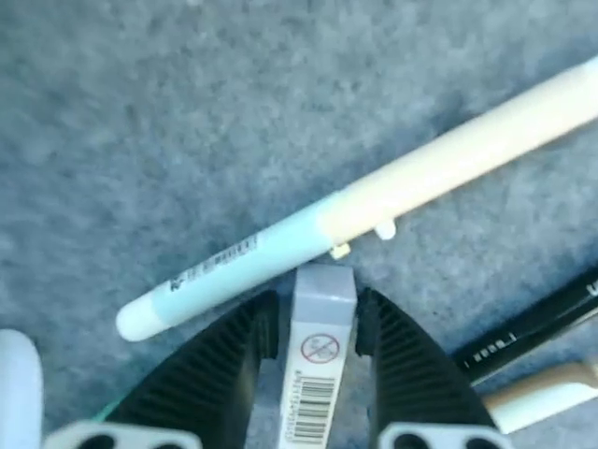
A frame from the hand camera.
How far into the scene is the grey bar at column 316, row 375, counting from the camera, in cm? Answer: 11.4
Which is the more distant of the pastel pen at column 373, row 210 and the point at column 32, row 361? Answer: point at column 32, row 361
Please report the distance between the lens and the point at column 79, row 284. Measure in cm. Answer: 11.9
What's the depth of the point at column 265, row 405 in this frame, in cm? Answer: 14.0
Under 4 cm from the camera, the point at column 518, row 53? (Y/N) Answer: N.
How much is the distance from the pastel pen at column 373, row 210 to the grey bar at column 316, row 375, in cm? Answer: 4.8
